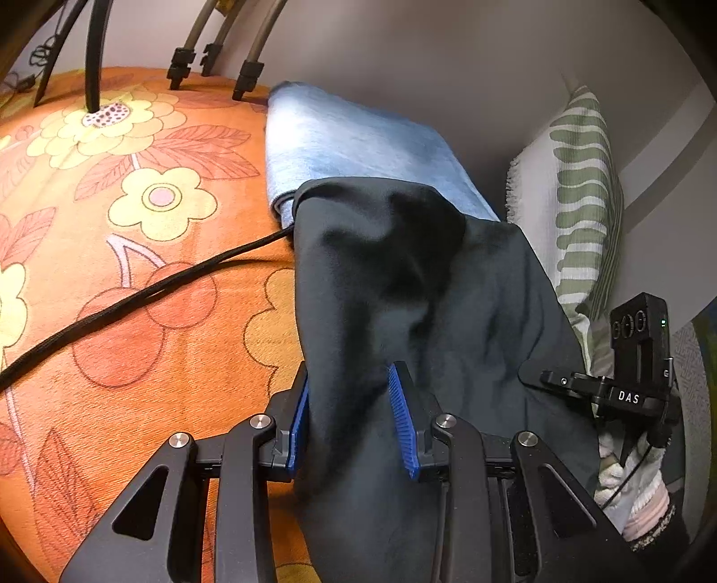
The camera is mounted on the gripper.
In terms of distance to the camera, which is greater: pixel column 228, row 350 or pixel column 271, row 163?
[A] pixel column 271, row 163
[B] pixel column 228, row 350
[A]
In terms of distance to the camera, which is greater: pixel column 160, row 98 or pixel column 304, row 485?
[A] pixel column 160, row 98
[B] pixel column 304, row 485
[A]
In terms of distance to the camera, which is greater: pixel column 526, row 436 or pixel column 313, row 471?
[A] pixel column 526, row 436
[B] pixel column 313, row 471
[B]
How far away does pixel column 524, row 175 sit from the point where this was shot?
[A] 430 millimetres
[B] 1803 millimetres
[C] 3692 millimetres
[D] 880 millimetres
[A]
